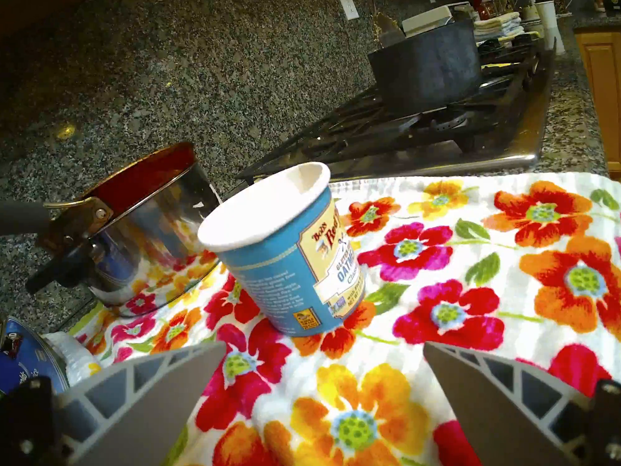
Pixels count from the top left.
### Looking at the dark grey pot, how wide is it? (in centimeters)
Around 9.5 centimetres across.

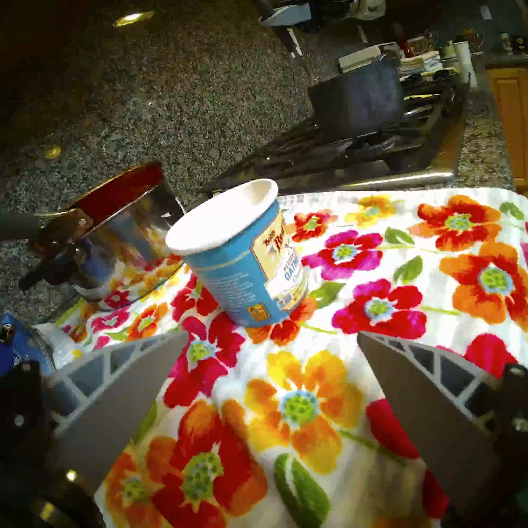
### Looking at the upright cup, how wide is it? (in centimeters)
Around 6.9 centimetres across.

